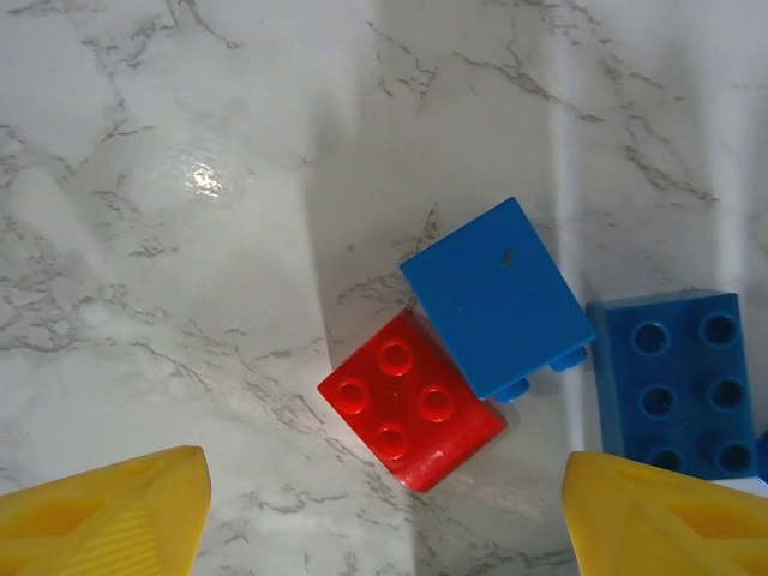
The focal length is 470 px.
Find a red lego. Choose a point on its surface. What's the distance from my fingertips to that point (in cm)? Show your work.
Where the fingertips would meet: at (386, 474), depth ≈ 9.3 cm
Red lego: at (414, 402), depth ≈ 12.6 cm
Forward = object depth - fingertip depth = 12.6 - 9.3 = 3.3 cm
Right of the fingertips ≈ 0.8 cm
Down from the fingertips ≈ -0.6 cm
Straight-line distance = √(forward² + right² + down²) = √(3.3² + 0.8² + (-0.6)²) = 3.4 cm
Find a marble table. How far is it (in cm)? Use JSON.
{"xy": [181, 180], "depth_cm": 15.2}
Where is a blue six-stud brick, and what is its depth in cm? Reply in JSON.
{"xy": [684, 378], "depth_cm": 11.7}
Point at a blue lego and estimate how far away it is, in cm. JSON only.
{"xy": [495, 294], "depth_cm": 11.0}
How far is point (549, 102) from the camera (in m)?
0.14
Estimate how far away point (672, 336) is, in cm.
11.7
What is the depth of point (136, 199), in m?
0.15
